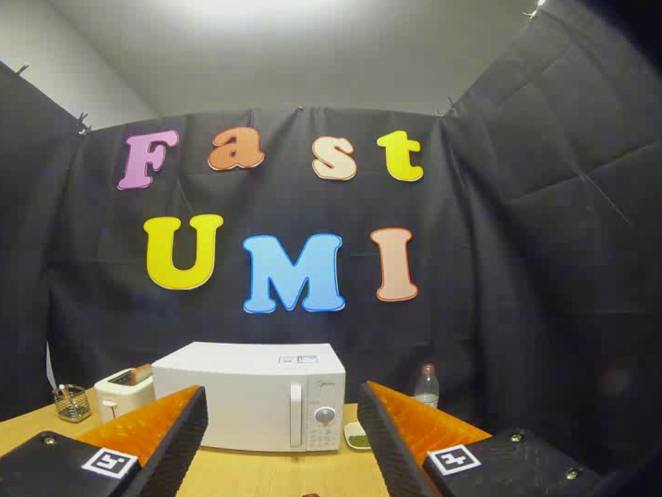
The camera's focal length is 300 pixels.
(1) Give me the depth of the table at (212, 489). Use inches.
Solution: About 13 inches.
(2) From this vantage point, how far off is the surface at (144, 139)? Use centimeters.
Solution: 107 centimeters.
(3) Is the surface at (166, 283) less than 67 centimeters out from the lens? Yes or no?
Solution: No.
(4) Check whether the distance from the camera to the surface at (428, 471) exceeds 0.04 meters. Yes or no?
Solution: Yes.
